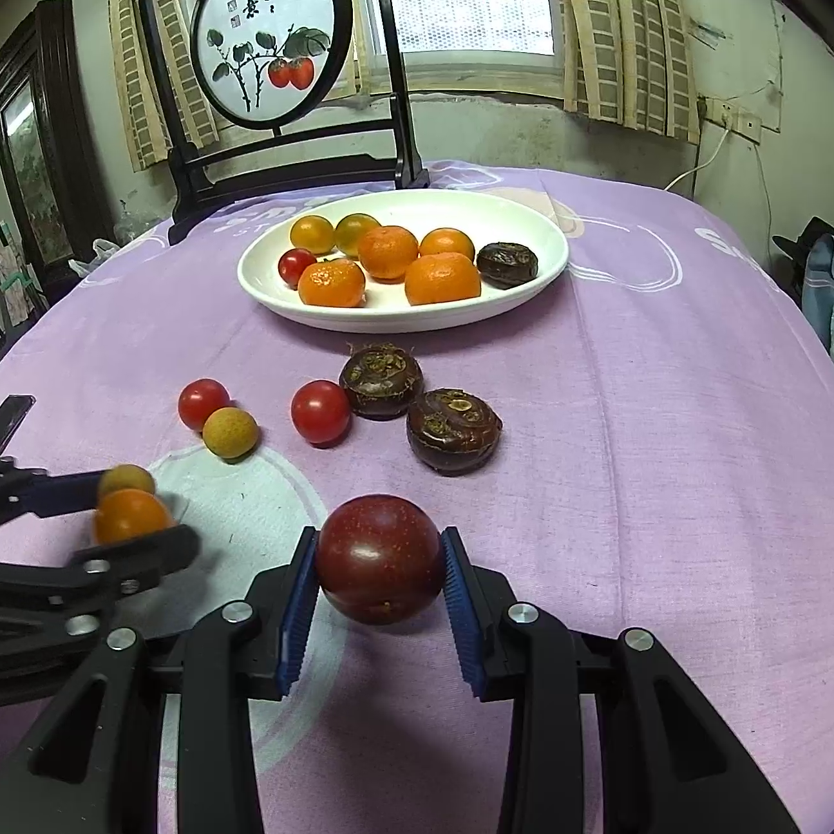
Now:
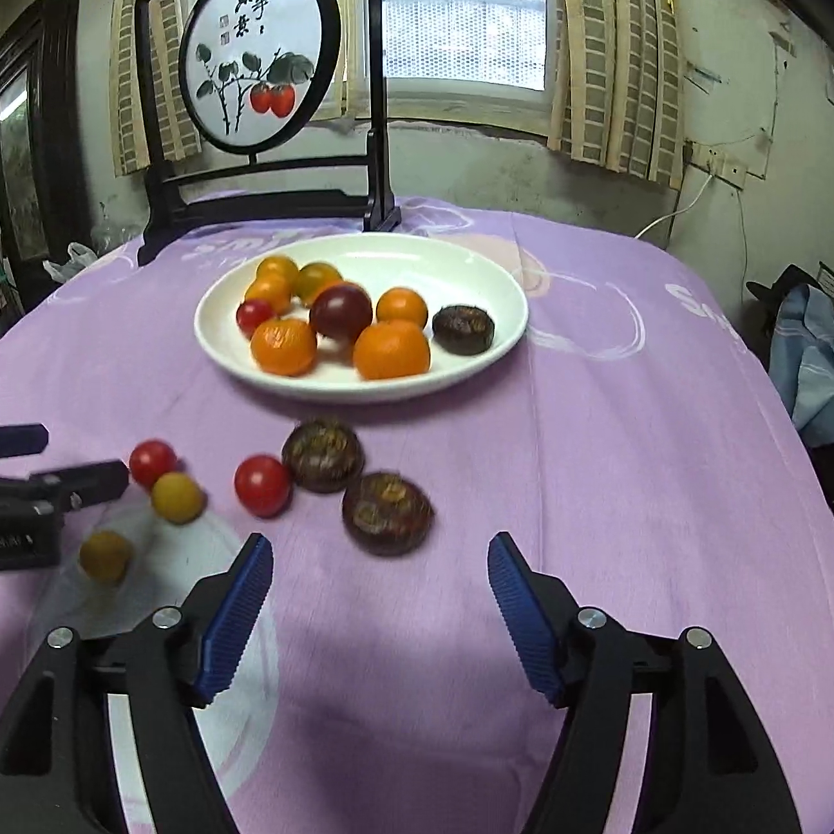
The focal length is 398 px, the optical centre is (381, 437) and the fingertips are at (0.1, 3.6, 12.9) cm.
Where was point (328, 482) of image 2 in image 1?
[390, 402]
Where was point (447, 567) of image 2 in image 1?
[519, 479]
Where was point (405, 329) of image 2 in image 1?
[455, 258]
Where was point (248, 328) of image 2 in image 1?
[292, 278]
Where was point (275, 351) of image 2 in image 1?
[324, 289]
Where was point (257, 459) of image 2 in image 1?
[315, 385]
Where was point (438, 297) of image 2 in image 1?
[481, 236]
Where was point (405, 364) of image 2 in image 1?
[458, 289]
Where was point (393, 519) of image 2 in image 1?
[462, 430]
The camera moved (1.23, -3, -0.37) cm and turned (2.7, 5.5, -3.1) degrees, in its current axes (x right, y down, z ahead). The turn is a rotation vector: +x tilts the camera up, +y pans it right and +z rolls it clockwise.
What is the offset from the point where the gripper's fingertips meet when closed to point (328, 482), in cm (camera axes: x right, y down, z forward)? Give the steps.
In image 1: (390, 402)
Lens distortion: small
With the camera's turn undone = (390, 402) rotated by (-2.7, -5.5, 3.1) degrees = (353, 420)
Parallax in y = 420 - 482 = -62 px
Pixels from centre = 420 - 437 = -17 px
Depth = (focal length * move down - pixels from centre * move ahead) / parallax = (398 * (-3) - (-17) * (-0.37)) / (-62) = (-1194 - 6.29) / (-62) = -1200.29 / (-62) = 19.4 cm
Right of the camera = (x - centre x) * depth / focal length = (328 - 381) * 19.4 / 398 = -2.6 cm
Down from the camera = (y - centre y) * depth / focal length = (482 - 437) * 19.4 / 398 = 2.2 cm
From the fingertips = (right, down, depth) - fingertips = (-2.6, 2.2, 19.4) - (0.1, 3.6, 12.9) = (-2.7, -1.4, 6.5) cm
If I closed now, would that point be between the fingertips? no
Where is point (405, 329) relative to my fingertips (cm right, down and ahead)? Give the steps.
In image 1: (455, 258)
Lens distortion: too large to triangulate
Depth ≈ 22.0 cm
Right of the camera ≈ 1.3 cm
Down from the camera ≈ -6.2 cm
From the fingertips = (right, down, depth) - fingertips = (1.3, -6.2, 22.0) - (0.1, 3.6, 12.9) = (1.2, -9.8, 9.1) cm
If I closed now, would that point be between the fingertips? no
